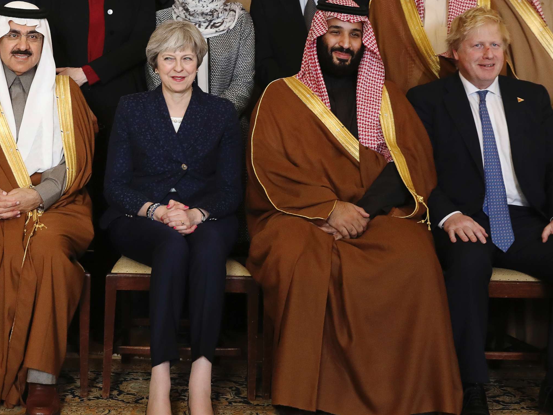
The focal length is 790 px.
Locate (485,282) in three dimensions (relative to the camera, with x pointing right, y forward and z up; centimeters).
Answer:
(85, 325, -31)

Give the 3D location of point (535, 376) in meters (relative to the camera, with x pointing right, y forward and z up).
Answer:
(1.20, 3.71, -0.78)

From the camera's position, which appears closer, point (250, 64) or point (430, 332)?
point (430, 332)

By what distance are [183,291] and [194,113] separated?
87cm

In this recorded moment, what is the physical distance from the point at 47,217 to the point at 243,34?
4.81 feet

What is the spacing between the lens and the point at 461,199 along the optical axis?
360cm

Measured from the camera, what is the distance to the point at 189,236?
3.27m

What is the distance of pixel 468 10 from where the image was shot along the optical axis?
12.7 feet

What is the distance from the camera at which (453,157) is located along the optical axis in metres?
3.66

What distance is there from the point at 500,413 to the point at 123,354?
1.65 metres

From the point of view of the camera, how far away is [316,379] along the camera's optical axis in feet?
9.93

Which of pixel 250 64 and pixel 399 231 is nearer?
pixel 399 231

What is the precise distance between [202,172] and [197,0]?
3.50ft

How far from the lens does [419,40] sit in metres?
4.18

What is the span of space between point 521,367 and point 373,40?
67.2 inches

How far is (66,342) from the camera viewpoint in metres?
3.29

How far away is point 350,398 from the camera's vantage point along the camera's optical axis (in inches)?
121

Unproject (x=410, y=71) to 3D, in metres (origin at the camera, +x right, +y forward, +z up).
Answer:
(0.71, 4.23, 0.72)

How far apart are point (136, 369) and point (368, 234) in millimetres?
1254

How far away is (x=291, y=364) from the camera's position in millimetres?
3034

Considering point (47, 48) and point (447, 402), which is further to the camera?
point (47, 48)
